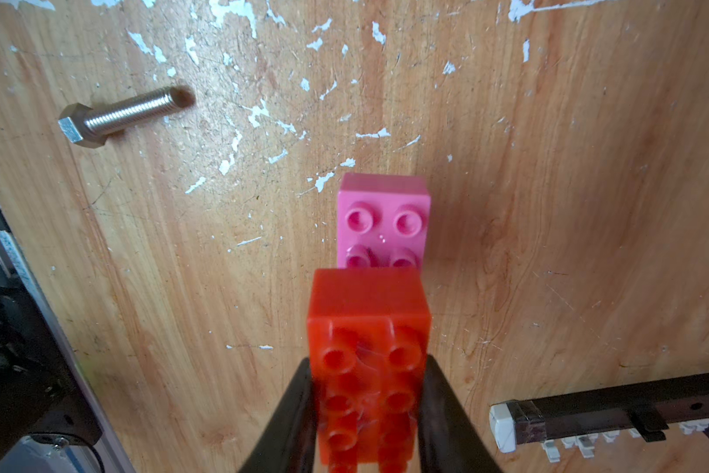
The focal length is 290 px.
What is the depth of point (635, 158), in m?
0.191
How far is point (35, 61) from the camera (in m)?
0.174
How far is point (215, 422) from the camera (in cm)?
31.1
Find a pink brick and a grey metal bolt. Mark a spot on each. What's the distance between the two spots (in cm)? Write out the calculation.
Pink brick: at (381, 203), depth ≈ 9.3 cm
Grey metal bolt: at (87, 125), depth ≈ 17.2 cm
Offset across the image ≈ 17.5 cm
Depth offset = 17.2 − 9.3 = 7.9 cm
Straight-line distance = √(offset across the image² + depth offset²) = √(17.5² + 7.9²) = 19.2 cm
